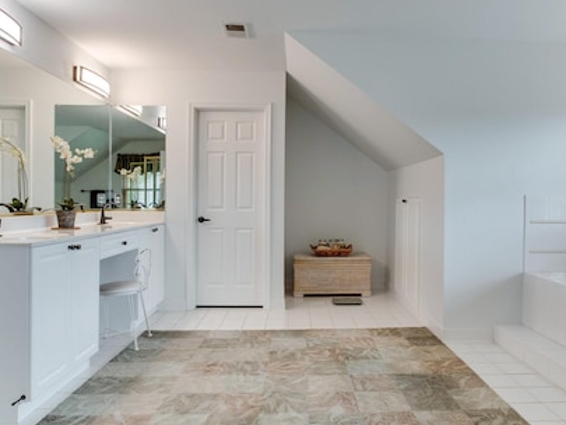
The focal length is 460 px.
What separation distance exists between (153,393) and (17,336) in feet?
2.44

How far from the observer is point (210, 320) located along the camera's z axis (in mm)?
4128

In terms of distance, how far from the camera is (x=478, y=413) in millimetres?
2230

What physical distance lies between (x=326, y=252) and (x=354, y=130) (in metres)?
1.40

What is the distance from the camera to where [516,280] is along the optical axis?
3417 mm

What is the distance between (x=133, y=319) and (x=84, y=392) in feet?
3.80

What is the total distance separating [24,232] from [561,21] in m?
3.73

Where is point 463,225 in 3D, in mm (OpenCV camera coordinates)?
(1370, 101, 3403)

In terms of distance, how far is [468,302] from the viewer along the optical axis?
343 centimetres

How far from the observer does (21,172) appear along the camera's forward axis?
302cm

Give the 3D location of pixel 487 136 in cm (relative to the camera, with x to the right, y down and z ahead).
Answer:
(155, -58, 338)

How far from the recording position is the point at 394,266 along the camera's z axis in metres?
5.20

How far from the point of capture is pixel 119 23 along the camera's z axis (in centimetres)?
339

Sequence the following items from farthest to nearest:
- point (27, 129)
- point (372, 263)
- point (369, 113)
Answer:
point (372, 263) → point (369, 113) → point (27, 129)

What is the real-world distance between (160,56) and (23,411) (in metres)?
2.91

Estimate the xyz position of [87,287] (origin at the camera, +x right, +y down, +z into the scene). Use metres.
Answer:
(-1.12, 0.43, 2.81)

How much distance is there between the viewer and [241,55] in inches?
157

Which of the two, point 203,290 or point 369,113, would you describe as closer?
point 369,113

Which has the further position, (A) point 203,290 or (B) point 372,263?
(B) point 372,263

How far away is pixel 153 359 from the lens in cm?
315

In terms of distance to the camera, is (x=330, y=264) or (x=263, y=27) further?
(x=330, y=264)

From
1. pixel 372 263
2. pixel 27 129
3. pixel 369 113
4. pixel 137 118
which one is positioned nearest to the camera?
pixel 27 129

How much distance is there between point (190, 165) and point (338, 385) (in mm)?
2627
